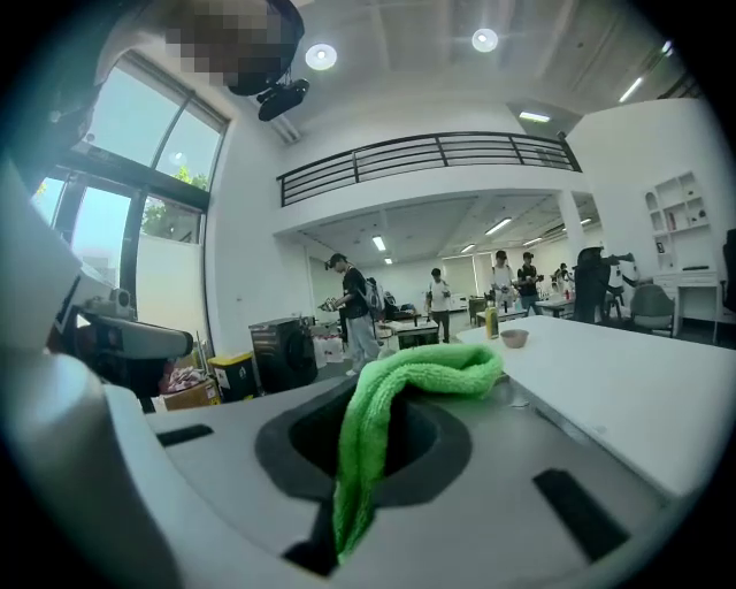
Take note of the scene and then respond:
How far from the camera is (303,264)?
358.4cm

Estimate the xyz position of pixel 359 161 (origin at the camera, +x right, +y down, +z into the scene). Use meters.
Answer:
(-0.139, -2.182, 2.508)

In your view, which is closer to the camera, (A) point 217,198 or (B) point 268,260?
(A) point 217,198

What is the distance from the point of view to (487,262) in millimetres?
5551

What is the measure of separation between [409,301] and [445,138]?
5.12 meters

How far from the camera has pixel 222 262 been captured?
5.781ft

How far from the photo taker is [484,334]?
740 mm

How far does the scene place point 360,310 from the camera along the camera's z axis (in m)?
2.00

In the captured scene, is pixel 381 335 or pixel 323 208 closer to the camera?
pixel 323 208

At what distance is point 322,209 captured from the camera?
2491 mm

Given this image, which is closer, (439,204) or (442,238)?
(439,204)

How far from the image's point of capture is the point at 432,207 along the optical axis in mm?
2916

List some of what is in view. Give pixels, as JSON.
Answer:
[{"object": "cloth", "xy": [382, 427]}]

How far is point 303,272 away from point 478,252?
5.87 metres

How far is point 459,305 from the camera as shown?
19.410 feet

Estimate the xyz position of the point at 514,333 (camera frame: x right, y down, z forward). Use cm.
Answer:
(55.8, 15.6, 53.5)

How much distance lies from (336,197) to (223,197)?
1594 millimetres

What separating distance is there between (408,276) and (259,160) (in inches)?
216.92
